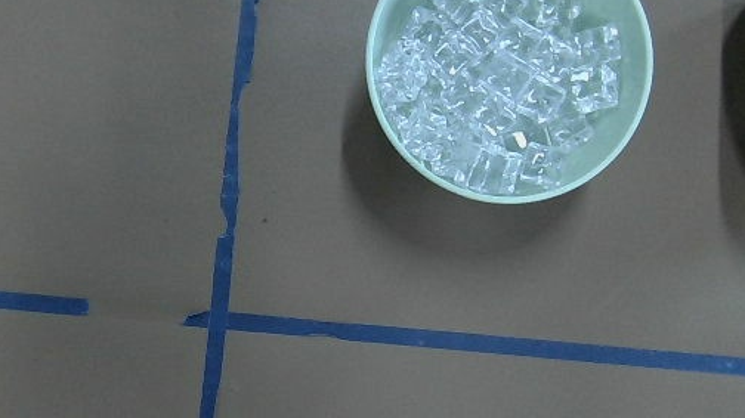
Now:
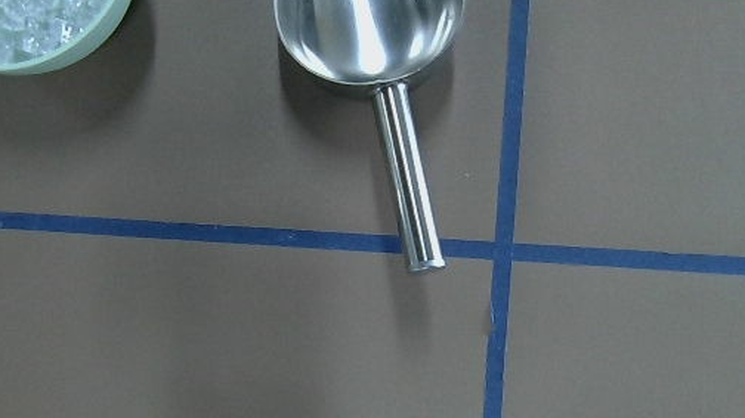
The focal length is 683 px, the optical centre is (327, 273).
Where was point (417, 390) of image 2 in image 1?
out of view
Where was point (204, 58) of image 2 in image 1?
[643, 177]
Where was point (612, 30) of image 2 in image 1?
out of view
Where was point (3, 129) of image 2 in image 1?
[426, 242]
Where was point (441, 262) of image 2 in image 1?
out of view
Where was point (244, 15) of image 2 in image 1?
[685, 135]
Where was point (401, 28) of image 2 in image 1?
out of view
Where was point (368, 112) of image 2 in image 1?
out of view
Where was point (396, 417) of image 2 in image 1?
out of view
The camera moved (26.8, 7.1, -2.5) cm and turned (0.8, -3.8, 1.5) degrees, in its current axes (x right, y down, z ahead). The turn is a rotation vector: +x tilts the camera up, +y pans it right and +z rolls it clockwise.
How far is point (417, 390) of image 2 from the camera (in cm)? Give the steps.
Same point in image 1: out of view, so can't triangulate
Depth ≈ 37.8 cm
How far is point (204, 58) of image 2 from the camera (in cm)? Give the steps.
Same point in image 1: (643, 177)
Lens distortion: small
Without the rotation = (643, 177) rotated by (-0.8, 3.8, -1.5) degrees = (696, 175)
Disparity in x = 696 - 204 = 492 px
Pixels from centre = 696 - 327 = 369 px
Depth = (focal length · move right - pixels from centre · move ahead) / disparity = (683 · 26.8 - 369 · (-2.5)) / 492 = (18304.4 - (-922.5)) / 492 = 19226.9 / 492 = 39.1 cm
